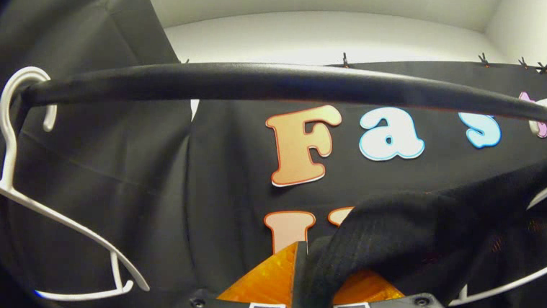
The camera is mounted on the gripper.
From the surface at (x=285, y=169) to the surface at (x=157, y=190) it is 445 mm.
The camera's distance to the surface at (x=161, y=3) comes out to 1504 mm.
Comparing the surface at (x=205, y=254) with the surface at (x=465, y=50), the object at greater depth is the surface at (x=465, y=50).
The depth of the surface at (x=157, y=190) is 699 mm.
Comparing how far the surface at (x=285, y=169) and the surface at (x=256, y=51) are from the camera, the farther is the surface at (x=256, y=51).
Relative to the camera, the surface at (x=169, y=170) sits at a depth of 774 mm.
